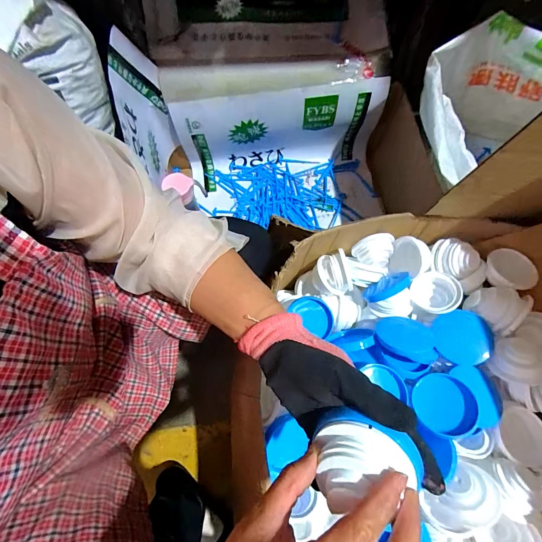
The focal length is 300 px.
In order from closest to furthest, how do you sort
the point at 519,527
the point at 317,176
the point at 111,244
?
the point at 111,244 < the point at 519,527 < the point at 317,176

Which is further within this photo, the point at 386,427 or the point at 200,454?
the point at 200,454

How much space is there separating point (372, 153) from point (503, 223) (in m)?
0.507

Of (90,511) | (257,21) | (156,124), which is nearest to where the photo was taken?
(90,511)

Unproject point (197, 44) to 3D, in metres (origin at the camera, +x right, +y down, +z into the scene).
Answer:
(-0.164, -0.504, 0.665)

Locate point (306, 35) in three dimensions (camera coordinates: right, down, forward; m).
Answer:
(0.081, -0.531, 0.673)

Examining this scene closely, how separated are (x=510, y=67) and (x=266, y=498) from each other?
3.002 feet

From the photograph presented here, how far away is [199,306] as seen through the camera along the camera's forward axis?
31.6 centimetres

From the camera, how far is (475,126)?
0.823m

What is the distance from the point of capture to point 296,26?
0.678 metres

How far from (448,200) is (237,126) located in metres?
0.554

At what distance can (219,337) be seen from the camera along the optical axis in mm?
754

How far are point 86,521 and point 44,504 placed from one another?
0.165ft

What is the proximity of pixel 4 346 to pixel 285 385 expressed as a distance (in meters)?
0.200

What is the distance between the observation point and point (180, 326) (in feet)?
1.389

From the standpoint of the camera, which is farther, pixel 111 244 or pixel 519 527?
pixel 519 527

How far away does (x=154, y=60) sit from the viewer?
0.647m

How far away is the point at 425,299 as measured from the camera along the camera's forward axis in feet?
1.656

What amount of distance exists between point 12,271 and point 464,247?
0.568 meters

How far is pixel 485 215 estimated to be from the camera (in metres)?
0.470

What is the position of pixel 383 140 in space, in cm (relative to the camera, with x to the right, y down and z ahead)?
(33.0, -38.3, 87.5)

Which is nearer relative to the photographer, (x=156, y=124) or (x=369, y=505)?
(x=369, y=505)

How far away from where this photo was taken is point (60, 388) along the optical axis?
0.838 feet
